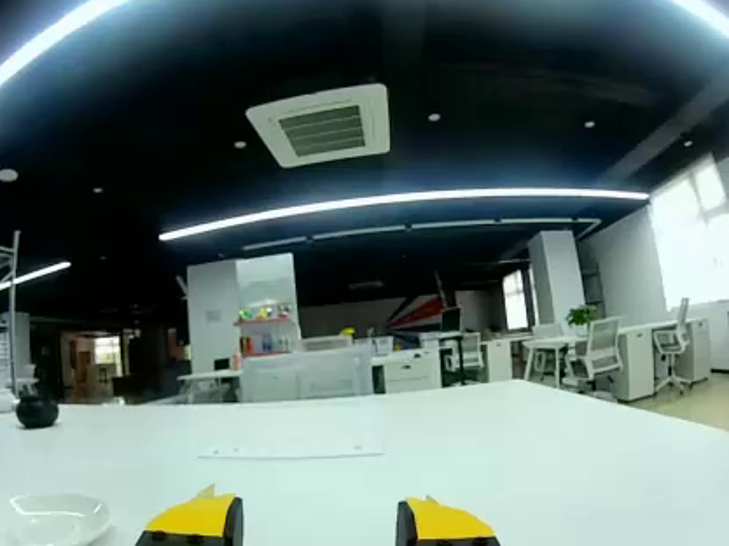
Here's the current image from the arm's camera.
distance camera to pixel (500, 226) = 5.41 m
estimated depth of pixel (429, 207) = 4.69 m
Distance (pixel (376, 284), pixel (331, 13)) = 4.17 m
